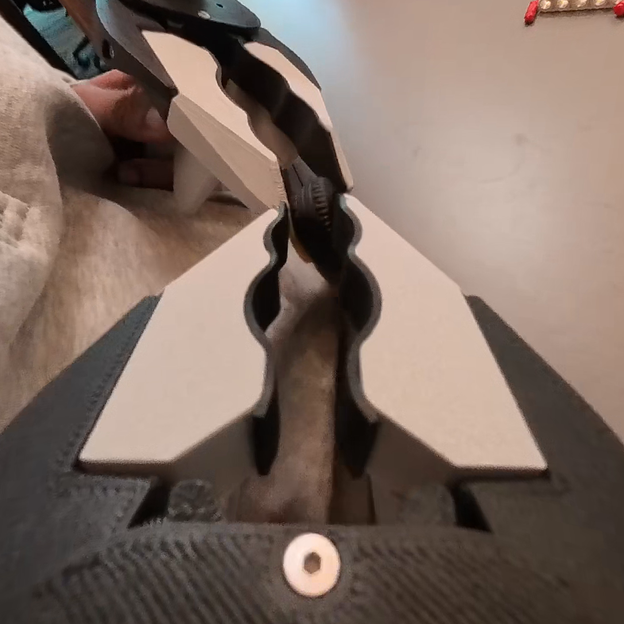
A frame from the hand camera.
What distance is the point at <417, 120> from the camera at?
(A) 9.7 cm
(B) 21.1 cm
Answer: B
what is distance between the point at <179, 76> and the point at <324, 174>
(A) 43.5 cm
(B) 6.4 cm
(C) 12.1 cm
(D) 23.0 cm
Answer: B
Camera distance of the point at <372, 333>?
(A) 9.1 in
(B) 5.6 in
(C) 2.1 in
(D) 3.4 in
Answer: D
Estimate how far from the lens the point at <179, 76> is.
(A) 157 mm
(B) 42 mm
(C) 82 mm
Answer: A
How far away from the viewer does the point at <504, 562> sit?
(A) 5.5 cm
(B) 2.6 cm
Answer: A
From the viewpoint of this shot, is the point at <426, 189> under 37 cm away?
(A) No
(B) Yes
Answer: B
